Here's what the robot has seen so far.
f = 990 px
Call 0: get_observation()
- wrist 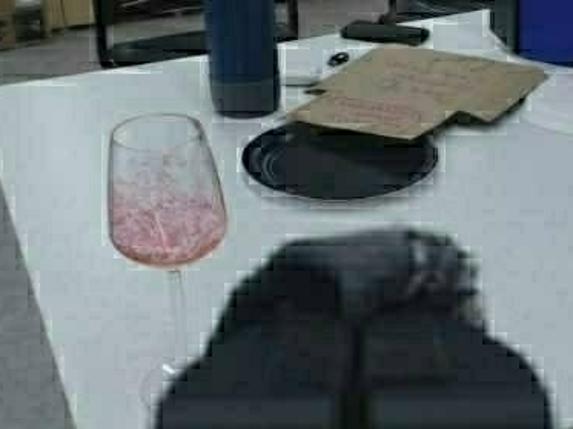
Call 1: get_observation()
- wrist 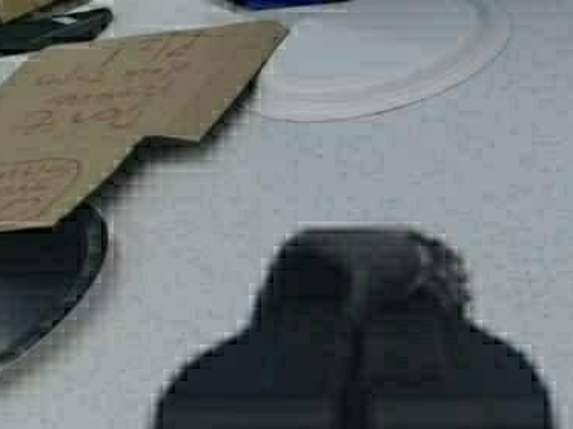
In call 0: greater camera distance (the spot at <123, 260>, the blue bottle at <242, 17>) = blue bottle at <242, 17>
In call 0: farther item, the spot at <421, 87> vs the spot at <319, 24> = spot at <319, 24>
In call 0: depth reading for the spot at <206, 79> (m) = 1.35
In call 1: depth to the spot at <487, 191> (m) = 0.53
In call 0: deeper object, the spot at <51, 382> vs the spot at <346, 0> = spot at <346, 0>
